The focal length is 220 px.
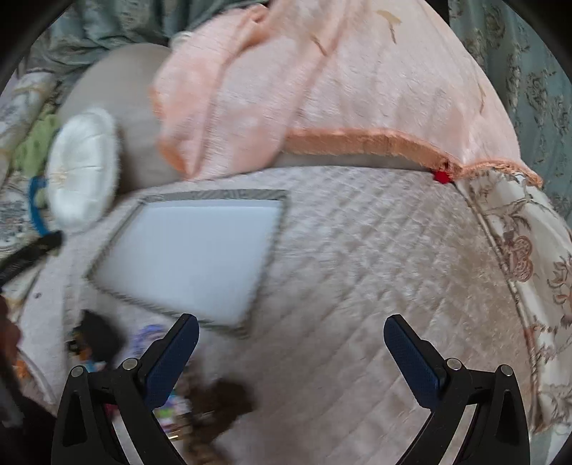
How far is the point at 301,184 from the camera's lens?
413mm

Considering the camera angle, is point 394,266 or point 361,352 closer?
point 361,352

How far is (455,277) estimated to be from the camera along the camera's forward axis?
0.790ft

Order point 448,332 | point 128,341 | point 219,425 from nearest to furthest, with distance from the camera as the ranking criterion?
point 219,425 < point 448,332 < point 128,341

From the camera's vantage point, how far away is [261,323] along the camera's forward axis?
0.777 ft

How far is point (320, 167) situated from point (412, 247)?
0.886 feet

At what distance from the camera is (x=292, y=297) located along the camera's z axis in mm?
257

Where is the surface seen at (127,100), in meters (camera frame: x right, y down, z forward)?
(-0.437, -0.419, 0.369)

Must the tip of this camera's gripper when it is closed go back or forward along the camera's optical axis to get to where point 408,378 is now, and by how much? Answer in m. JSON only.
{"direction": "back", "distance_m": 0.055}

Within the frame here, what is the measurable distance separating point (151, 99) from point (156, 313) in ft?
1.687

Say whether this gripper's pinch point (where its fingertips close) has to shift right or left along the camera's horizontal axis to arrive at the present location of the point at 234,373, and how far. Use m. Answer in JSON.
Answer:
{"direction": "left", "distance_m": 0.056}

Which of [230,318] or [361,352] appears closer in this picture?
[361,352]

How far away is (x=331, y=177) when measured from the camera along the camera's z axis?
16.48 inches

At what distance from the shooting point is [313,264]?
0.936 ft

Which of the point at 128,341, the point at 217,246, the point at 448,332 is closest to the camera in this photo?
the point at 448,332

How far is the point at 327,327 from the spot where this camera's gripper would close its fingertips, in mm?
113

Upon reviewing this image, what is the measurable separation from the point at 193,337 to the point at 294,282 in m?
0.179

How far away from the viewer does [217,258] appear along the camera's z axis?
303 millimetres

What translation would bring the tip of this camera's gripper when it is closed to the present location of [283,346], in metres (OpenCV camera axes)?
(-0.006, 0.060, 0.088)

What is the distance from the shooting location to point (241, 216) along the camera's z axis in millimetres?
358

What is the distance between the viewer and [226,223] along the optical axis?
13.86 inches

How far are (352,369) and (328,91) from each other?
0.445m

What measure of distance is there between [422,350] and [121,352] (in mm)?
328

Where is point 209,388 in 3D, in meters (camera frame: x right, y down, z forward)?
(-0.081, 0.140, 0.188)

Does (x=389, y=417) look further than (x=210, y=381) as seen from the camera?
No

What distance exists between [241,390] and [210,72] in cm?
55.3

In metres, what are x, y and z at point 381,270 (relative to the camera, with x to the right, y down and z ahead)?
(0.121, 0.021, 0.266)
